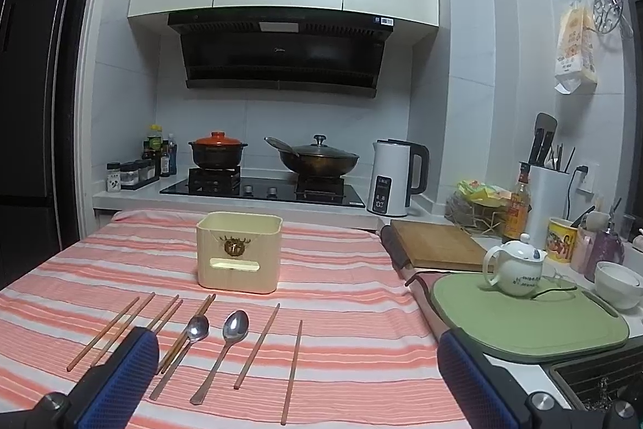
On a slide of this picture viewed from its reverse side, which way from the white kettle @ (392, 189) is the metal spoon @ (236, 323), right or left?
right
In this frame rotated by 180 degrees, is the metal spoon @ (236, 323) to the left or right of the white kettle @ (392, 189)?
right
